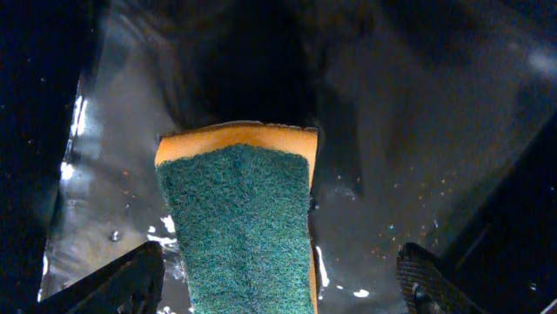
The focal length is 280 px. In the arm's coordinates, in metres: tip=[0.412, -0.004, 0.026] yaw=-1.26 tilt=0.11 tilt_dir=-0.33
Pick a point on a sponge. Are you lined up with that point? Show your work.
Sponge: at (235, 167)
Spot straight below the gripper: (277, 245)
Gap right in the picture ~ -0.014 m
Gap up in the picture ~ 0.030 m
Picture right, in the arm's axes = (cos(yaw), sin(yaw)) = (cos(-1.26), sin(-1.26)) = (0.306, -0.952)
Picture up, in the arm's axes = (-sin(yaw), cos(yaw)) = (0.952, 0.306)
Move = gap right * picture right + gap up * picture up = -0.014 * (0.306, -0.952) + 0.030 * (0.952, 0.306) = (0.024, 0.023) m
New position = tip + move = (0.412, -0.004) + (0.024, 0.023) = (0.436, 0.019) m
Distance to move = sqrt(0.024**2 + 0.023**2) = 0.033 m
Lined up (within 0.02 m)? 0.033 >= 0.02, so no
